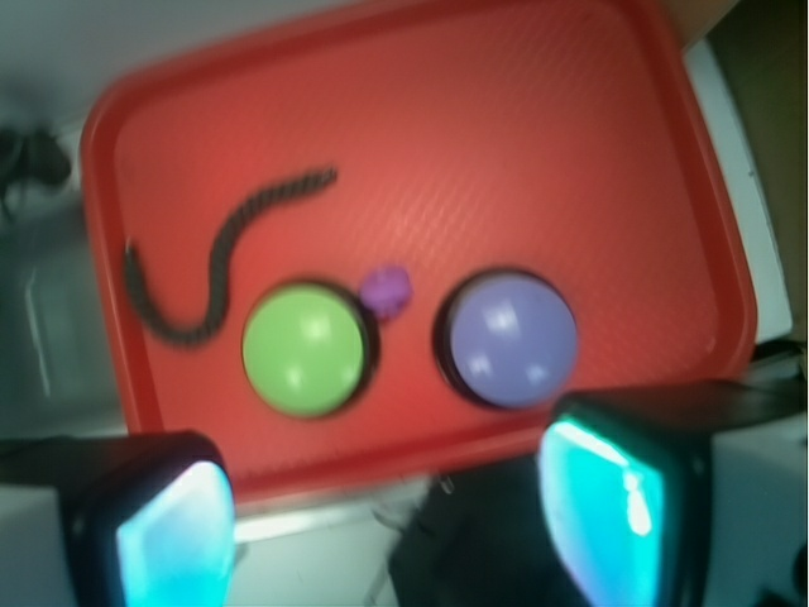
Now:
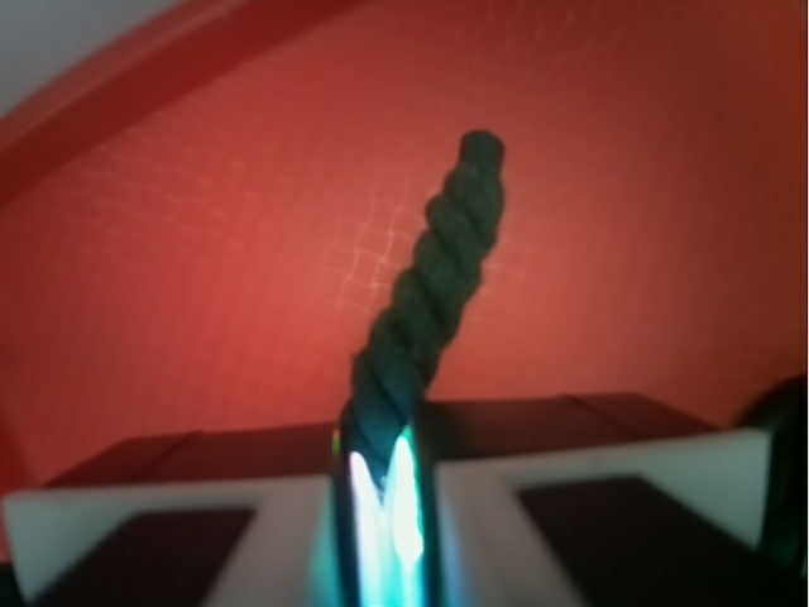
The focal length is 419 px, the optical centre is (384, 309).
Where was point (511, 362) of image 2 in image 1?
[359, 228]
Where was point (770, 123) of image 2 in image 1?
[539, 140]
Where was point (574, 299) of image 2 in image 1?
[397, 205]
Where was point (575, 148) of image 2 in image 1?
[418, 133]
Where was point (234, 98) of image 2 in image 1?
[262, 75]
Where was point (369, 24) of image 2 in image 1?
[335, 53]
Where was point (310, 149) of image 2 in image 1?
[291, 107]
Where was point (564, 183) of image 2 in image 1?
[408, 149]
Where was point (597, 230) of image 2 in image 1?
[418, 175]
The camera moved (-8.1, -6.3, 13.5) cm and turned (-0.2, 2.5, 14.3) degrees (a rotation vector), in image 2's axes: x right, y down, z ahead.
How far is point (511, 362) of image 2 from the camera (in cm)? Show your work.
Same point in image 1: (359, 228)
Lens distortion: small
With the camera's turn undone = (359, 228) rotated by (0.2, -2.5, -14.3) degrees = (321, 237)
Shift in x = 321 - 511 = -190 px
Pixels from centre = 321 - 384 = -63 px
Depth = (focal length * move right - pixels from centre * move ahead) / shift = (419 * (-8.1) - (-63) * 13.5) / (-190) = (-3393.9 - (-850.5)) / (-190) = -2543.4 / (-190) = 13.4 cm
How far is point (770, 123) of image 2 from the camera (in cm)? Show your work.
Same point in image 1: (539, 140)
Lens distortion: too large to triangulate
Depth by eye: about 13.4 cm
